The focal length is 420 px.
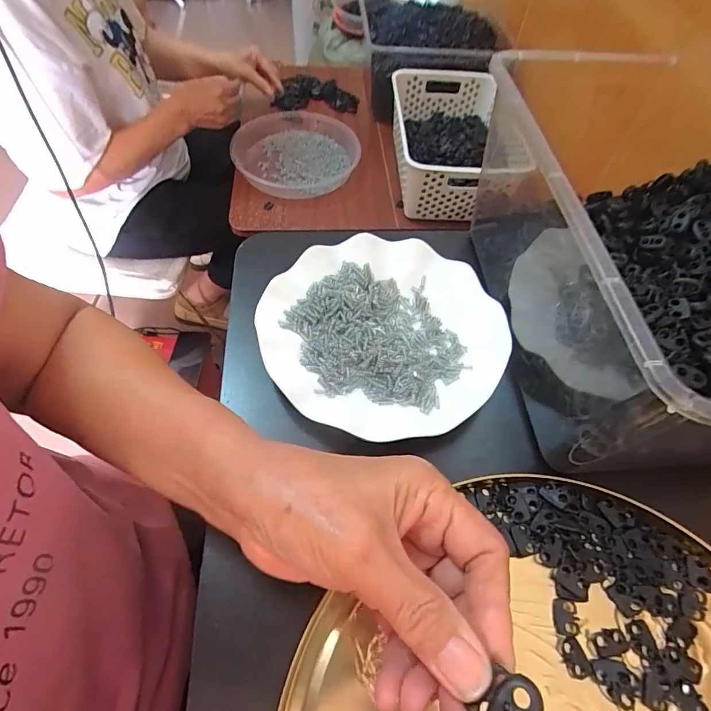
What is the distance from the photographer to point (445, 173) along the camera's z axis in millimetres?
651

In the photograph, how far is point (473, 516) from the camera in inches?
6.95

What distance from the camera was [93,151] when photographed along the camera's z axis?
26.81 inches

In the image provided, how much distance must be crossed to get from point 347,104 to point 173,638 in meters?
1.023

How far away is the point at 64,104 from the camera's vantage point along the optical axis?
2.065ft

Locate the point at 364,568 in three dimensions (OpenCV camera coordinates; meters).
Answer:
(0.003, 0.079, 0.156)

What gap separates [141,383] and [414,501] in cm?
17.4

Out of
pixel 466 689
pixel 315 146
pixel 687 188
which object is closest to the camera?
pixel 466 689

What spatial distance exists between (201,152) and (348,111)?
13.31 inches

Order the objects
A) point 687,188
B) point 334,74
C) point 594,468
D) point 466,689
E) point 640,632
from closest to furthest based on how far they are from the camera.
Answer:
point 466,689 < point 640,632 < point 594,468 < point 687,188 < point 334,74

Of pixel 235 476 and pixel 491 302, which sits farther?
pixel 491 302

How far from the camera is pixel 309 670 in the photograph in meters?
0.223

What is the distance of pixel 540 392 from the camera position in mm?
314

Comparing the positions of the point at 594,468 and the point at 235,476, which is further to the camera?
the point at 594,468

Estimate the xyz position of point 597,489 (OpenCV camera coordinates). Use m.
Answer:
(0.158, 0.087, 0.274)

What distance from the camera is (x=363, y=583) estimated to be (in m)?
0.156

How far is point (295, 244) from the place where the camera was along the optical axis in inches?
15.57

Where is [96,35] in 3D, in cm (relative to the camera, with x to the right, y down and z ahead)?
(-41.1, -50.7, 66.8)

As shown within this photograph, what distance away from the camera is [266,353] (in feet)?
0.997

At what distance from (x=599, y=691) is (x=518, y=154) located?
737 millimetres

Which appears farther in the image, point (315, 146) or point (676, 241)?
point (315, 146)

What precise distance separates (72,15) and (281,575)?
0.843 metres

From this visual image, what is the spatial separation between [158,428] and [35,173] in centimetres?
74.6
